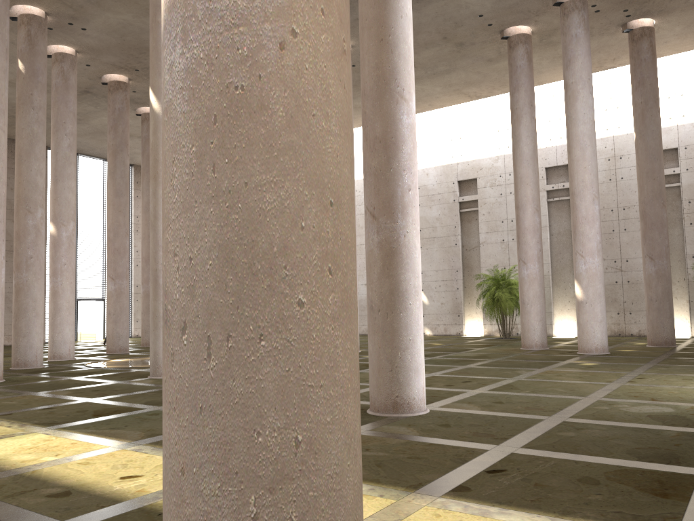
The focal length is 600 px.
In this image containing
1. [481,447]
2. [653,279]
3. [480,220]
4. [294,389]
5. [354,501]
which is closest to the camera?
[294,389]

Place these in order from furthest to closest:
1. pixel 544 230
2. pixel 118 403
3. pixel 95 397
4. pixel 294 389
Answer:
pixel 544 230 > pixel 95 397 > pixel 118 403 > pixel 294 389

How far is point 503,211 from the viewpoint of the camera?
27.4 m

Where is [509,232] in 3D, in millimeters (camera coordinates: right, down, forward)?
(7362, -1270, 27147)

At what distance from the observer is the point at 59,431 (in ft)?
25.4

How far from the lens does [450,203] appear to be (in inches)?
1138

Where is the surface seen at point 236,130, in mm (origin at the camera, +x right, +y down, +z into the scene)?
(-397, -468, 2167)

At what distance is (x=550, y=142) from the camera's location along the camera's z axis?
26279mm

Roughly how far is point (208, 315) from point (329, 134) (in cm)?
82

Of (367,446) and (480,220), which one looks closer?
(367,446)

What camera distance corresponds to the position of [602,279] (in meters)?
17.0

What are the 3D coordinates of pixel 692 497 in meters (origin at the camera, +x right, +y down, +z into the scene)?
(2.60, 1.78, 4.53)

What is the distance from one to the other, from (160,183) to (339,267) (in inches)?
492

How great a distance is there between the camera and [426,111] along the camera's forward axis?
28.1 m

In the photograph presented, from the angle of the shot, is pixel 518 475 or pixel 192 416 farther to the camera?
pixel 518 475

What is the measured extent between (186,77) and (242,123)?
0.31 meters

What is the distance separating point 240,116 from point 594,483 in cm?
437

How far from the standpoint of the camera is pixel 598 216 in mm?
17139

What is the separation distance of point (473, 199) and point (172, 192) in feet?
88.2

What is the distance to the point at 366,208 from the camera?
8.65 meters

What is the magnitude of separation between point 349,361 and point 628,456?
15.1ft

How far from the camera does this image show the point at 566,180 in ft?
85.3

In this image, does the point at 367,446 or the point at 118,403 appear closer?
the point at 367,446
